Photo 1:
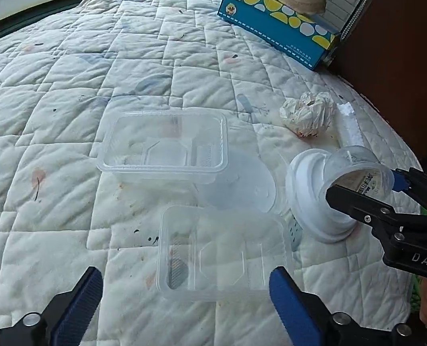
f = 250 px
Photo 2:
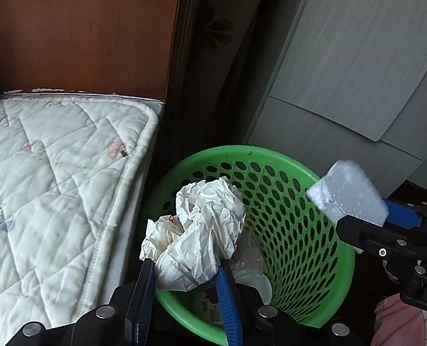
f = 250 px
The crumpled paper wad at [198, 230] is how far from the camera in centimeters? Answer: 11.0 centimetres.
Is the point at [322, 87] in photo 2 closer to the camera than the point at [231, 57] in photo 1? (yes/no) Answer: No.
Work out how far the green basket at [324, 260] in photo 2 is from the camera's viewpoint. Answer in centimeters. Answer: 30.2 centimetres.
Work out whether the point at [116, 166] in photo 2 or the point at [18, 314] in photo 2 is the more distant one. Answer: The point at [116, 166] in photo 2.
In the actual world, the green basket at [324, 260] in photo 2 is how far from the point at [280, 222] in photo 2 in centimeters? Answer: 12.3 centimetres.
